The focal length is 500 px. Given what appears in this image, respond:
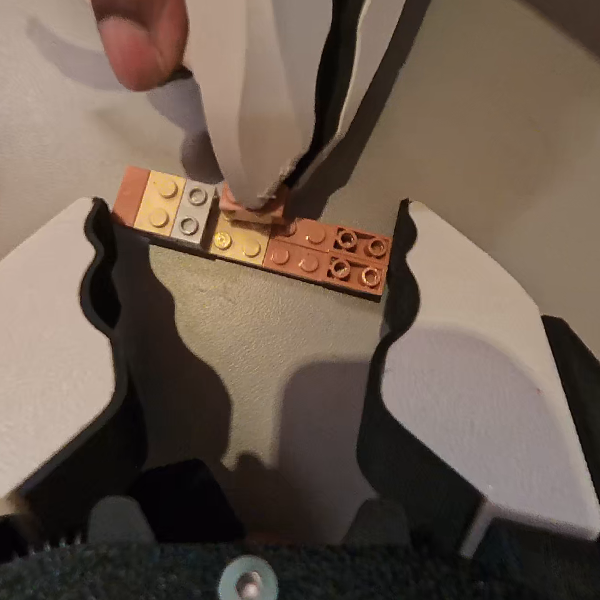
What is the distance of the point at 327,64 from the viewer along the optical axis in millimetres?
109

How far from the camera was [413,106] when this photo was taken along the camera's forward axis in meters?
0.148

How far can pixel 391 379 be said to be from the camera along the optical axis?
0.260 feet

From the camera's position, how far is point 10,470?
0.063m

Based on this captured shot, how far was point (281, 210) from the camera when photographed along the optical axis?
12.3cm

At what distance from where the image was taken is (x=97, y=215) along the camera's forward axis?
110 millimetres
